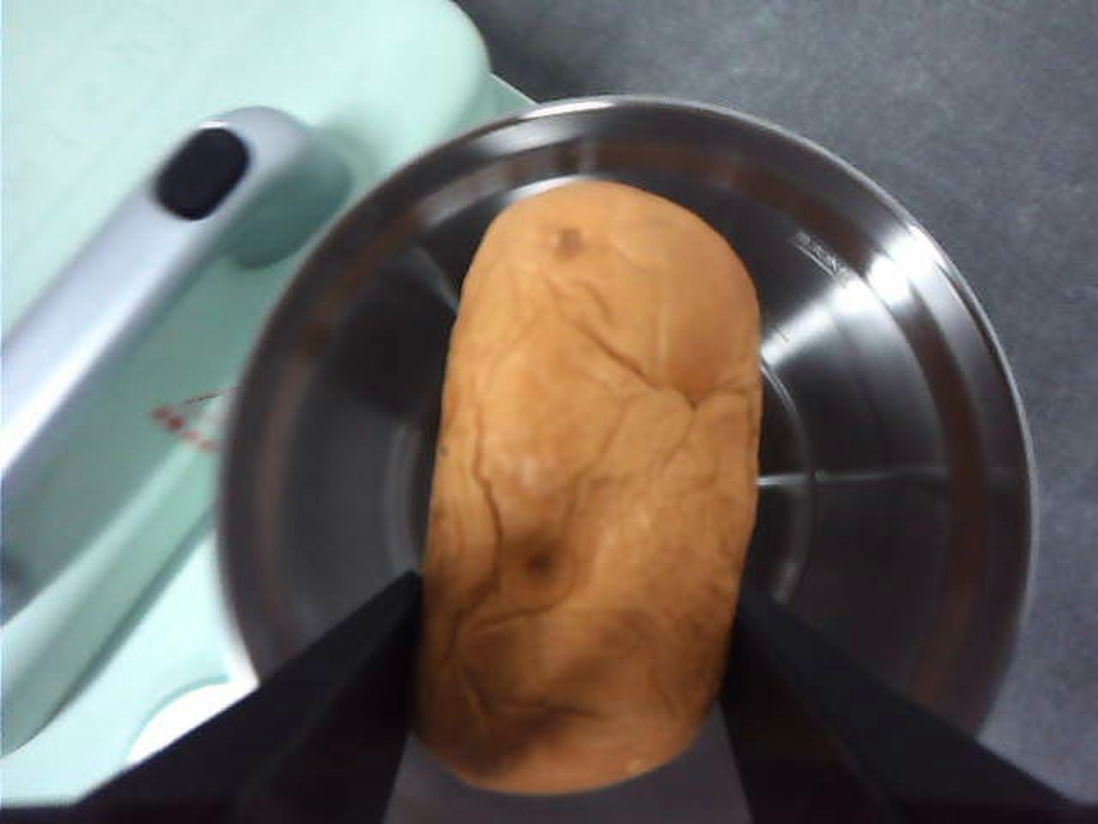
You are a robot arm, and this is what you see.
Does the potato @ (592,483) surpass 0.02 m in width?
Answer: yes
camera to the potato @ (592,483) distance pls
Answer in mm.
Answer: 98 mm
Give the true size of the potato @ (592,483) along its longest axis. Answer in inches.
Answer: 3 in
